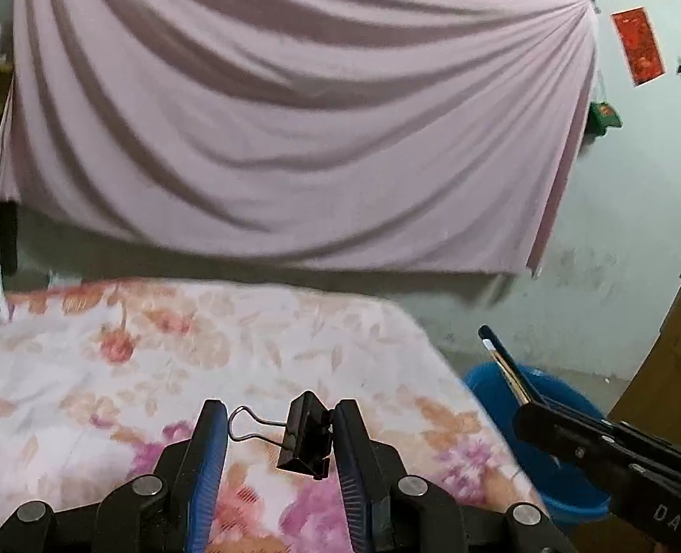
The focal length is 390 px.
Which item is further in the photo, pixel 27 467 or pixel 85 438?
pixel 85 438

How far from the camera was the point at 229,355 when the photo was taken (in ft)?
0.926

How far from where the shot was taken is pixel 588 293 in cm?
152.2

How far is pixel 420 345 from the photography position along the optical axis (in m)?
0.365

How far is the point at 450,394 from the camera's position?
1.007 feet

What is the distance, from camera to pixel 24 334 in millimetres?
201

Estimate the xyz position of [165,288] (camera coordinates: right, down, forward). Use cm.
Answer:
(-15.4, 0.9, 32.2)

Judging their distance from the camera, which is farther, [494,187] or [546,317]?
[546,317]

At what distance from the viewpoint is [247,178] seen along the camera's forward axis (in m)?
1.012

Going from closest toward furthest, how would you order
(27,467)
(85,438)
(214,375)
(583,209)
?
(27,467)
(85,438)
(214,375)
(583,209)

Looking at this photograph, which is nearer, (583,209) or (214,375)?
(214,375)

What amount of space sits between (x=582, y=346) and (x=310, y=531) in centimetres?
196.0

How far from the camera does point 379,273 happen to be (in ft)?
4.261

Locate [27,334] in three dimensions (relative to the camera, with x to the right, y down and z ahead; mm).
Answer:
(-212, 36, 203)

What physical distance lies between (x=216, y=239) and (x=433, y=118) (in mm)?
726

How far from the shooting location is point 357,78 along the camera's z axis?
3.213 ft

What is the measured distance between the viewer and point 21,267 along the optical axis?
1.009m

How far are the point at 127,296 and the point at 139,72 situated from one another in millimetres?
839

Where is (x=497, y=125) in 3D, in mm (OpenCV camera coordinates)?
(506, -474, 1098)

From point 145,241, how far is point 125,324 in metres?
0.816

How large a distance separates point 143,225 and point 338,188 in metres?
0.550

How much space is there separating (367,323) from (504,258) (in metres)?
1.043

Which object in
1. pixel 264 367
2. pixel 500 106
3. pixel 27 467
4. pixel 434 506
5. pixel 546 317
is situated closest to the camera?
pixel 434 506
